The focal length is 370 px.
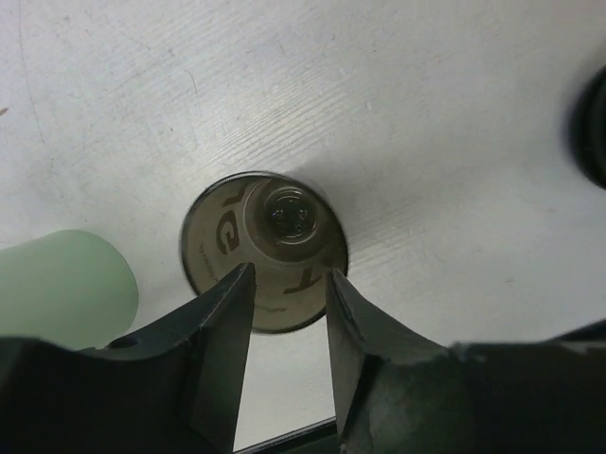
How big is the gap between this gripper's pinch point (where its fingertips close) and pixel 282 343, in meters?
0.175

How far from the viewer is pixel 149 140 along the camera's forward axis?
0.280m

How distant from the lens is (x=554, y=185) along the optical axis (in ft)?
0.836

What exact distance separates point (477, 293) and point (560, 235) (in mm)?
69

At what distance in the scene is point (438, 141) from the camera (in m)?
0.257

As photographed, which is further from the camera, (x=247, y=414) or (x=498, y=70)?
(x=247, y=414)

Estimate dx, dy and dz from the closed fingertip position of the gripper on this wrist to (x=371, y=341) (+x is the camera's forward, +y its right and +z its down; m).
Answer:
(-0.075, 0.019, 0.005)

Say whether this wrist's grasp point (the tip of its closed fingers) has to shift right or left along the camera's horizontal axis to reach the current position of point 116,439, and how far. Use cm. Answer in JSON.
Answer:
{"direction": "left", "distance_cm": 2.0}

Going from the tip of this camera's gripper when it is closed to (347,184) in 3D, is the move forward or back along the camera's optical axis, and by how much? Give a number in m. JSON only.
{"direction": "forward", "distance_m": 0.122}

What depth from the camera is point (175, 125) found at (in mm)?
276

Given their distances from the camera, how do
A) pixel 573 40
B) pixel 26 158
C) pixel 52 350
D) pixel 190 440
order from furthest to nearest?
pixel 26 158 → pixel 573 40 → pixel 190 440 → pixel 52 350

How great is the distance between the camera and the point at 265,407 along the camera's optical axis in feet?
1.059

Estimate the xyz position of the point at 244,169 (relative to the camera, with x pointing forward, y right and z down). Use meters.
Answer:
(0.277, -0.042, -0.046)

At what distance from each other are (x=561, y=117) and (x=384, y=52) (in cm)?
12.5

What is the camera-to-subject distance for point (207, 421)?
8.3 cm

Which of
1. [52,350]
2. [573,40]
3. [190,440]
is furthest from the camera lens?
[573,40]

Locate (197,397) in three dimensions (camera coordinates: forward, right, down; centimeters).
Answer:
(7.5, -2.1, 3.4)

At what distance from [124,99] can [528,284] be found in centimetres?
33.0

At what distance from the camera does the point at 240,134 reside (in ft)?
0.892

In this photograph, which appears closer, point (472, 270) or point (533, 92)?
point (533, 92)

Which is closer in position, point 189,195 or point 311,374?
point 189,195

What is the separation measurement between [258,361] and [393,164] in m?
0.194

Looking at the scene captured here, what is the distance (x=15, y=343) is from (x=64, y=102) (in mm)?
311

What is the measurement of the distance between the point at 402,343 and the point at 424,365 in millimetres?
36

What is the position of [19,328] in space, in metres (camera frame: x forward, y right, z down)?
(0.205, -0.157, 0.054)

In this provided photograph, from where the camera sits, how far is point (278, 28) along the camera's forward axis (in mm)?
253

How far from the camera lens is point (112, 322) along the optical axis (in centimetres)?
28.1
